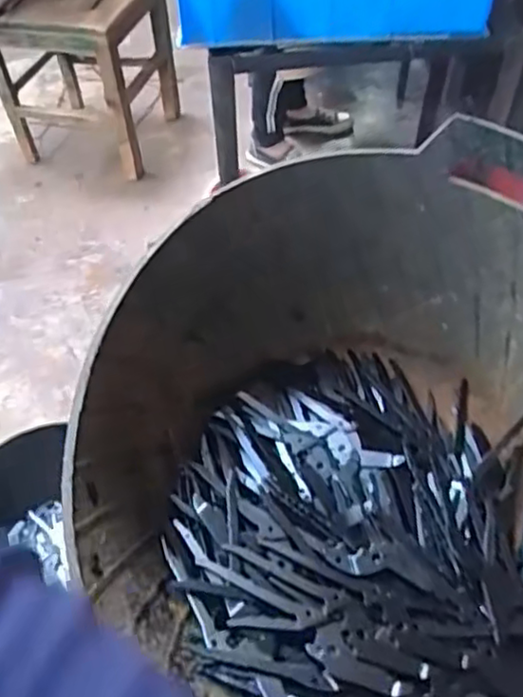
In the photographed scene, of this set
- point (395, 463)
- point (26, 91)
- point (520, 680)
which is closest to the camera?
point (520, 680)

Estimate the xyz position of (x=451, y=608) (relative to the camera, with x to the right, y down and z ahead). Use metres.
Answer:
(0.126, 0.174, 0.466)

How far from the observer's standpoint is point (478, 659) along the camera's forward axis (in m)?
0.444

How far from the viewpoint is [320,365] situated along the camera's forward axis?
0.626 meters

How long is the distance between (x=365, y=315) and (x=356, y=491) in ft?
0.534

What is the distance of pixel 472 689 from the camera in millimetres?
437

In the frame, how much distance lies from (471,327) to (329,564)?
0.777 feet

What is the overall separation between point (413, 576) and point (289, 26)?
0.898 meters

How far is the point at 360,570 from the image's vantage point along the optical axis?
0.475m

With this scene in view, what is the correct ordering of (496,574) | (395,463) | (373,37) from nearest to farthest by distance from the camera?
(496,574) < (395,463) < (373,37)

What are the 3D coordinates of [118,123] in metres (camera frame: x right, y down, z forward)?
(-0.406, -0.637, 1.807)

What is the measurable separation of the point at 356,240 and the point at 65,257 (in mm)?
1424

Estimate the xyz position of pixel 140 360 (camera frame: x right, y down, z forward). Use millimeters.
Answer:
(-89, 9, 476)

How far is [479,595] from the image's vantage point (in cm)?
47.8

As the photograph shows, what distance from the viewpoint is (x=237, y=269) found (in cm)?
53.2

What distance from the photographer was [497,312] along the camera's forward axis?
1.808 ft

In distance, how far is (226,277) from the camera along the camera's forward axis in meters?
0.530

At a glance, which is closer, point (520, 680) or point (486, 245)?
point (520, 680)

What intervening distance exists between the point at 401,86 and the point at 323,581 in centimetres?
213.4

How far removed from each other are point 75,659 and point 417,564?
37.4cm

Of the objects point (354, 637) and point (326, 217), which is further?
point (326, 217)

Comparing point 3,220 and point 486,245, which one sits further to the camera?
point 3,220

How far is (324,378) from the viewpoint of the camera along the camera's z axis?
621 mm
